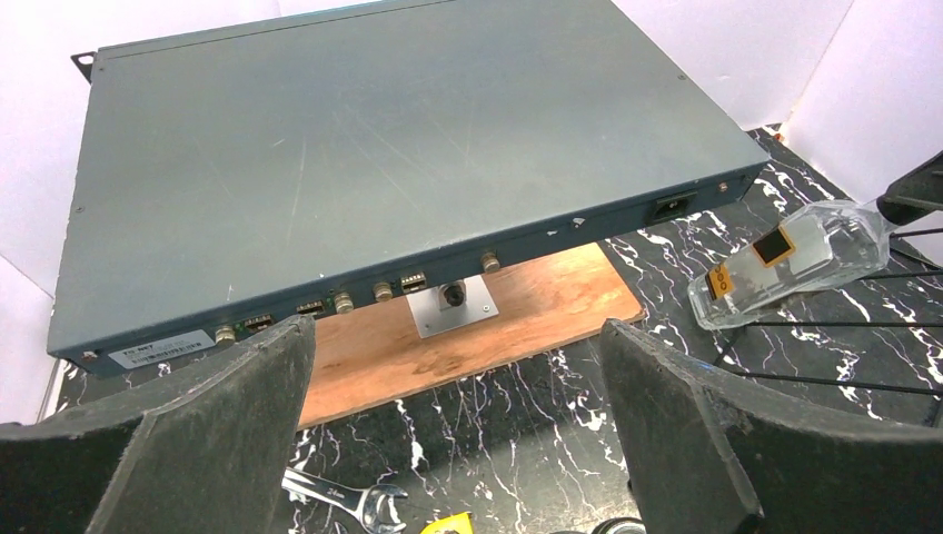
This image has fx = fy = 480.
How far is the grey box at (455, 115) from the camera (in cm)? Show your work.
Real size ≈ 43.4 cm
Edge pixels: (69, 221), (667, 58)
Apparent size = √((667 - 69)² + (221 - 58)²) = 620 px
Depth = focal length · real size / apparent size = 480 · 43.4 / 620 = 33.6 cm
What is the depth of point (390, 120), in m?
0.338
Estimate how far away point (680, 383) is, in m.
0.096
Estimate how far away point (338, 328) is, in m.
0.584
